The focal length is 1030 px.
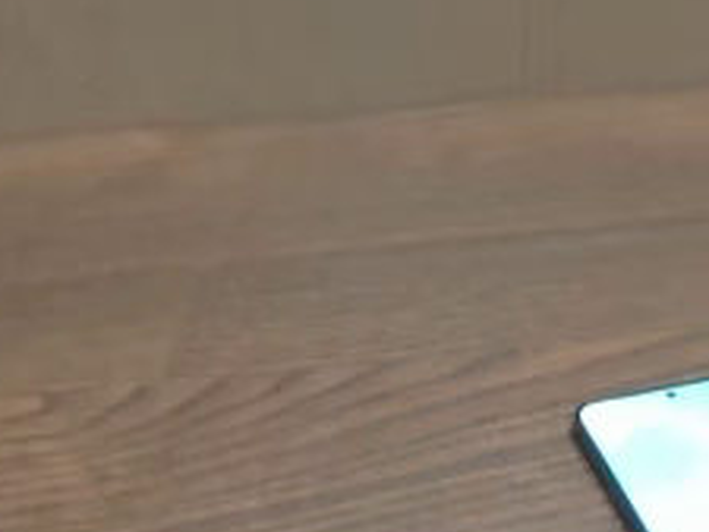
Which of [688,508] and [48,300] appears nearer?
[688,508]

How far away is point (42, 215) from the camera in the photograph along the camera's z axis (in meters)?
0.522

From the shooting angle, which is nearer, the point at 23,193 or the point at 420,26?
the point at 23,193

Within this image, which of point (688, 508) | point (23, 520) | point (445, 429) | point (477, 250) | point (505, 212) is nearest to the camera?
point (688, 508)

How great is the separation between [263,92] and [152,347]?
0.231 meters

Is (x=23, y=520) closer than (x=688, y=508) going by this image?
No

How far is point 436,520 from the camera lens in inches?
12.97

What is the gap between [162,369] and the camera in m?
0.407

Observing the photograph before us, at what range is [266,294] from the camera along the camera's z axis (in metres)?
0.447

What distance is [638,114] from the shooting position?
1.921 feet

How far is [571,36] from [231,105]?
0.207m

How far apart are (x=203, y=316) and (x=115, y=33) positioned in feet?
0.723

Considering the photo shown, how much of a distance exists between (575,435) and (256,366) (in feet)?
0.411

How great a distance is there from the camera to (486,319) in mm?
421

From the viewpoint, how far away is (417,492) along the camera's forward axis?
341 millimetres

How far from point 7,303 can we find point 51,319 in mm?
28

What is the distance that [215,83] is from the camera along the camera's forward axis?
598mm

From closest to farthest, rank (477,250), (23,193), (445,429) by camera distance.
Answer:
(445,429)
(477,250)
(23,193)

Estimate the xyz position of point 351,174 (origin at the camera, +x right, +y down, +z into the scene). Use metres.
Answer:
(-0.002, -0.048, 0.541)

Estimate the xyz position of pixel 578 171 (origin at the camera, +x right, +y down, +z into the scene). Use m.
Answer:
(0.117, -0.049, 0.531)

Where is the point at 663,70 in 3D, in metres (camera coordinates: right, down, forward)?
(0.190, -0.121, 0.624)

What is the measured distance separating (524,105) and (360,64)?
101 millimetres

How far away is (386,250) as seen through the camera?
473mm
